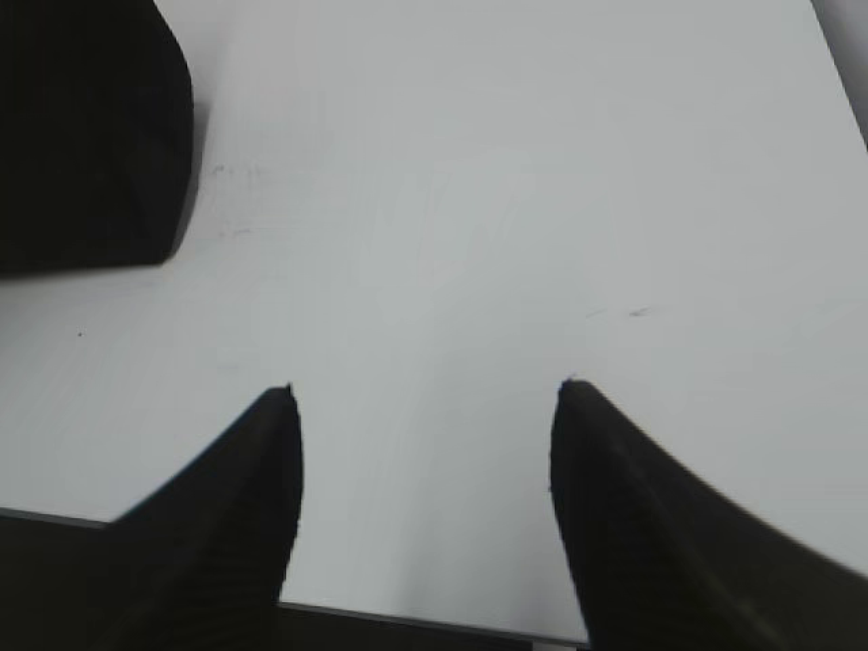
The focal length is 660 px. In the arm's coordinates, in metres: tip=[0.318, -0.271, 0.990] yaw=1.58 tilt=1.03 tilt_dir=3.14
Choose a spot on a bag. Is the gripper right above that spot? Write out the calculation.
Bag: at (82, 136)
Where the gripper would land: (417, 640)
Gap right in the image: about -0.176 m
Gap up in the image: about 0.227 m
Image right, in the arm's axes = (cos(yaw), sin(yaw)) = (cos(1.58), sin(1.58)) = (-0.009, 1.000)
Image up, in the arm's axes = (-sin(yaw), cos(yaw)) = (-1.000, -0.009)
Move = gap right * image right + gap up * image up = -0.176 * (-0.009, 1.000) + 0.227 * (-1.000, -0.009) = (-0.225, -0.178) m
Goal = tip + move = (0.318, -0.271) + (-0.225, -0.178) = (0.093, -0.449) m
Distance to move = sqrt((-0.225)^2 + (-0.178)^2) = 0.287 m
Lined up (within 0.02 m)? 0.287 >= 0.02, so no
